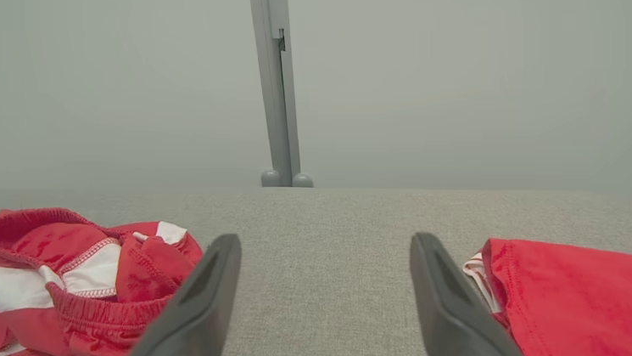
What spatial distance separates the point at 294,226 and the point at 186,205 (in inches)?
5.54

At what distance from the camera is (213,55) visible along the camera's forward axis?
2.471 ft

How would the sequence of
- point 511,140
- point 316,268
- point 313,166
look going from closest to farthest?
point 316,268 < point 511,140 < point 313,166

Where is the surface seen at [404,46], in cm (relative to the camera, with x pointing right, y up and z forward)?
(14.0, 21.2, 68.7)

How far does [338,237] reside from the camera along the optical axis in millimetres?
397

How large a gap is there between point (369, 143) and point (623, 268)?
1.689 ft

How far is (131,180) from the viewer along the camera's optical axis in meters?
0.90

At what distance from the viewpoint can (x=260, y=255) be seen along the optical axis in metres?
0.37

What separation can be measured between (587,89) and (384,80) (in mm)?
325

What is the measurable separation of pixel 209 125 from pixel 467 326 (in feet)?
2.58

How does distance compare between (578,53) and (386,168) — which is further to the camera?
(386,168)

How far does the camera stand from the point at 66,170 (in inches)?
35.69

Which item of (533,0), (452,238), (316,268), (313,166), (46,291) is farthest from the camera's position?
(313,166)

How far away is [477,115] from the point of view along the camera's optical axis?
2.366 ft

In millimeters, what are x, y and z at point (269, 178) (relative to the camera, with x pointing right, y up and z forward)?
(-97, -1, 849)

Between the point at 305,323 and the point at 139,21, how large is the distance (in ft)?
2.15

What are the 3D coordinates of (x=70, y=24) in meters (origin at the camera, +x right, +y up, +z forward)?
(-0.440, 0.275, 0.758)

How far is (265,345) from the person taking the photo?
279 mm

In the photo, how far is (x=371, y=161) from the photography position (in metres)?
0.79

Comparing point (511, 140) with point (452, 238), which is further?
point (511, 140)

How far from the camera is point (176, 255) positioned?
28.6 cm

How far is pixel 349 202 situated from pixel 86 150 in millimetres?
664
